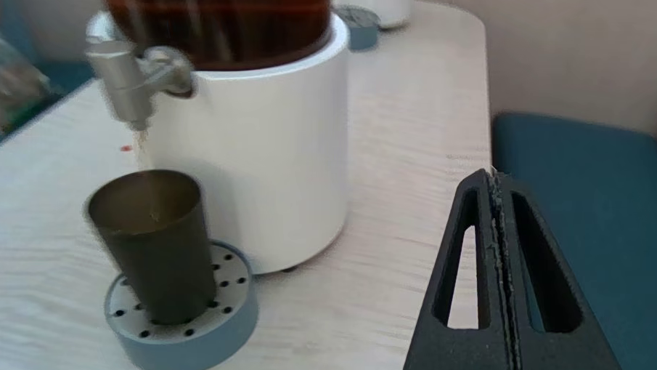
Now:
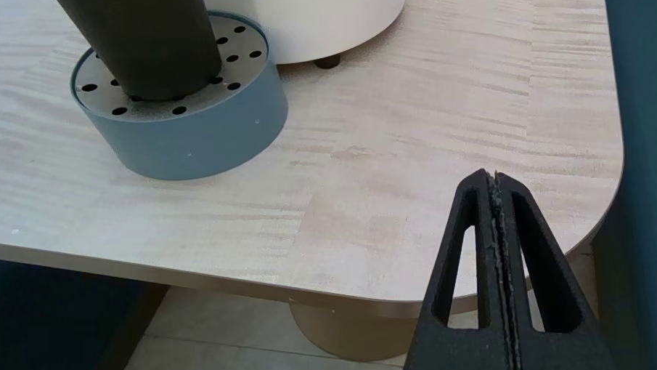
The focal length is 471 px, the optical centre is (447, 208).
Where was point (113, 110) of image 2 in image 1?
[140, 333]
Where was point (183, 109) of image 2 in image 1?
[192, 331]
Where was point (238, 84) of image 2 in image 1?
[230, 308]
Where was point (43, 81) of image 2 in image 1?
[60, 285]
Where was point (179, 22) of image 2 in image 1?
[198, 279]
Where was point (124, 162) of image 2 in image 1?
[136, 364]
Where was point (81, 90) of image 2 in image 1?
[113, 316]
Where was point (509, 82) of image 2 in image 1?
[421, 282]
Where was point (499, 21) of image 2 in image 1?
[416, 227]
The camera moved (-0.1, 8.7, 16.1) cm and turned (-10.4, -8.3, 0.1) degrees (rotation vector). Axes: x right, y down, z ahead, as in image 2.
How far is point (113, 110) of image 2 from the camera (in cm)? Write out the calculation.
Same point in image 1: (140, 333)
Lens distortion: small
Corrected for the turn = (140, 333) rotated by (10.4, 8.3, -0.1) degrees = (237, 239)
Disparity in y = 239 − 110 = 129 px
Pixels from centre = 239 − 208 = 31 px
Depth = (focal length × move down − pixels from centre × move ahead) / disparity = (471 × 8.7 − 31 × 16.1) / 129 = (4097.7 − 499.1) / 129 = 3598.6 / 129 = 27.9 cm
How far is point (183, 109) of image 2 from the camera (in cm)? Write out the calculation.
Same point in image 1: (192, 331)
Lens distortion: small
Corrected for the turn = (192, 331) rotated by (10.4, 8.3, -0.1) degrees = (280, 238)
Disparity in y = 238 − 109 = 129 px
Pixels from centre = 238 − 208 = 30 px
Depth = (focal length × move down − pixels from centre × move ahead) / disparity = (471 × 8.7 − 30 × 16.1) / 129 = (4097.7 − 483) / 129 = 3614.7 / 129 = 28.0 cm
